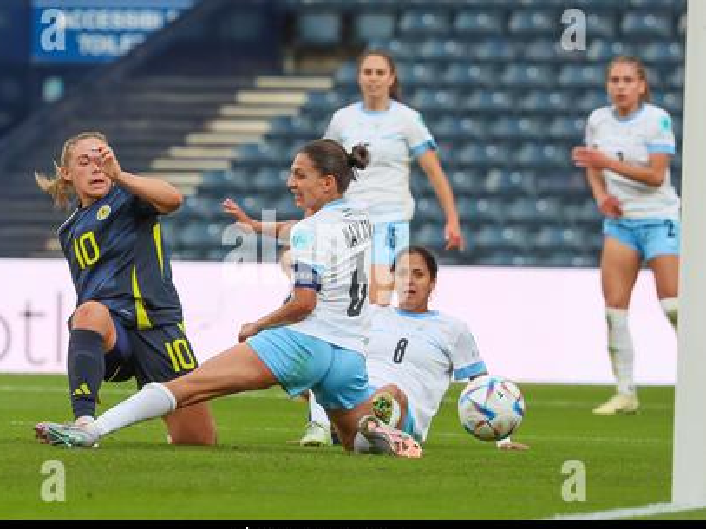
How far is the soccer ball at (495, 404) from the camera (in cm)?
942.2
